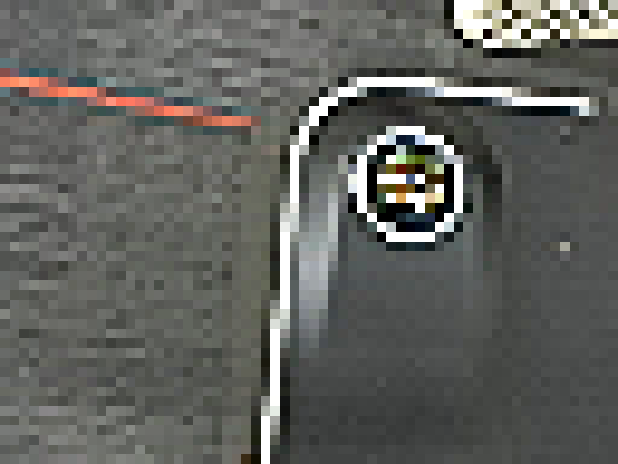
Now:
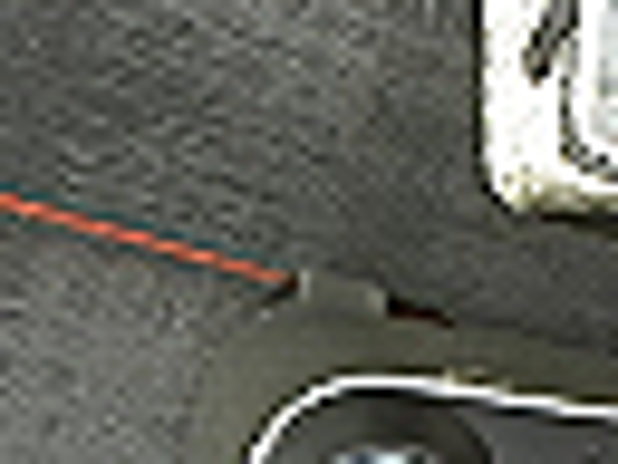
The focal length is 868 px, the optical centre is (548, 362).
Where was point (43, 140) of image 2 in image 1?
[72, 30]
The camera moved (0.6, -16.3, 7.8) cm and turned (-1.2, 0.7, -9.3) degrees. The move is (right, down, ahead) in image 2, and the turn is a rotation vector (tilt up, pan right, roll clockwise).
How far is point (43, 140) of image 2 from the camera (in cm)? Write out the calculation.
Same point in image 1: (72, 30)
Lens distortion: small
Without the rotation = (72, 30) rotated by (1.2, -0.7, 9.3) degrees = (116, -68)
Shift in y = -68 - 140 = -208 px
Pixels from centre = -68 - 362 = -430 px
Depth = (focal length * move down - pixels from centre * move ahead) / shift = (868 * (-16.3) - (-430) * 7.8) / (-208) = (-14148.4 - (-3354)) / (-208) = -10794.4 / (-208) = 51.9 cm
